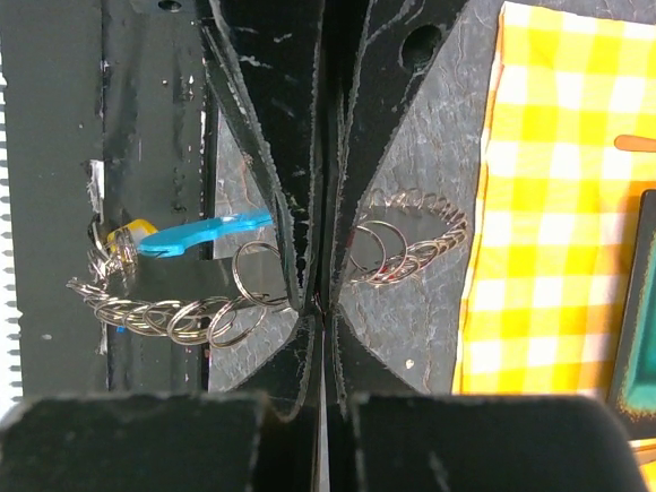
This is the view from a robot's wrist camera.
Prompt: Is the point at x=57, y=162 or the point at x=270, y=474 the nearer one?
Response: The point at x=270, y=474

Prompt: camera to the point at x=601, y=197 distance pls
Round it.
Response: About 34cm

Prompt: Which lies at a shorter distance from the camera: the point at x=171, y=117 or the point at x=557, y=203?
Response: The point at x=171, y=117

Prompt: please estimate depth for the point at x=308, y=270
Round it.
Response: About 12cm

